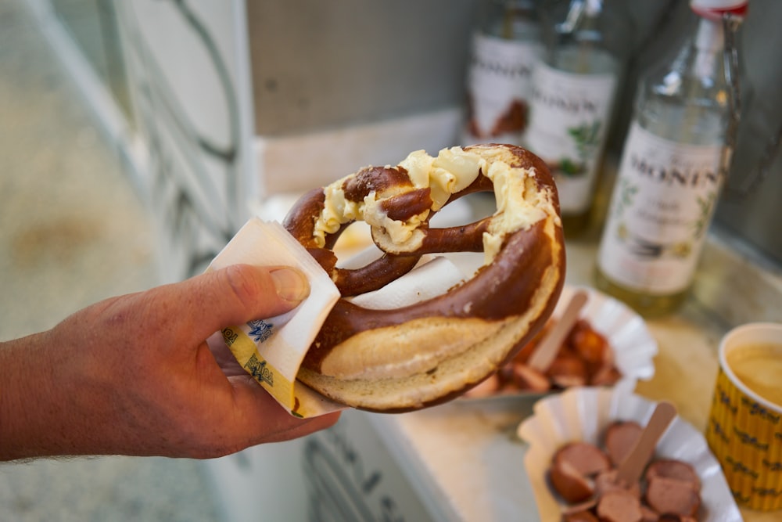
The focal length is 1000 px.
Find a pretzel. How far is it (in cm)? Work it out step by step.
Location: (443, 320)
Edge pixels: (324, 393), (537, 158)
Apparent size = √((537 - 324)² + (393 - 158)²) = 317 px
Real size ≈ 15.8 cm
Depth = focal length · real size / apparent size = 1000 · 15.8 / 317 = 49.8 cm
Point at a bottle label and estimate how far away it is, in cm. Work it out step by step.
Location: (658, 212)
Edge pixels: (640, 290), (677, 143)
Apparent size = √((677 - 640)² + (290 - 143)²) = 152 px
Real size ≈ 11.3 cm
Depth = focal length · real size / apparent size = 1000 · 11.3 / 152 = 74.3 cm
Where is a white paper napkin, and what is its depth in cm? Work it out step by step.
Location: (306, 321)
Edge pixels: (209, 342), (446, 260)
Apparent size = √((446 - 209)² + (342 - 260)²) = 251 px
Real size ≈ 13.0 cm
Depth = focal length · real size / apparent size = 1000 · 13.0 / 251 = 51.8 cm
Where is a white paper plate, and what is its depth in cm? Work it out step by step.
Location: (617, 336)
Edge pixels: (462, 400), (645, 325)
Apparent size = √((645 - 462)² + (400 - 325)²) = 198 px
Real size ≈ 14.4 cm
Depth = focal length · real size / apparent size = 1000 · 14.4 / 198 = 72.7 cm
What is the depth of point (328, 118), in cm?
90.5
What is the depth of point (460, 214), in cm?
89.6
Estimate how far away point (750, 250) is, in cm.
78.2
